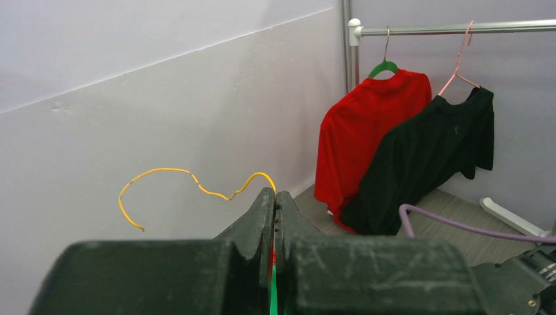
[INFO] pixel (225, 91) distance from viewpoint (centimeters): 77
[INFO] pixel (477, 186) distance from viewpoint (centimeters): 86
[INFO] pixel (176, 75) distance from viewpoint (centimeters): 67
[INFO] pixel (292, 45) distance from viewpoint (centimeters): 85
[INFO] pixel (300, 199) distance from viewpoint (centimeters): 103
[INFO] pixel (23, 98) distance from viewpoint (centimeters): 51
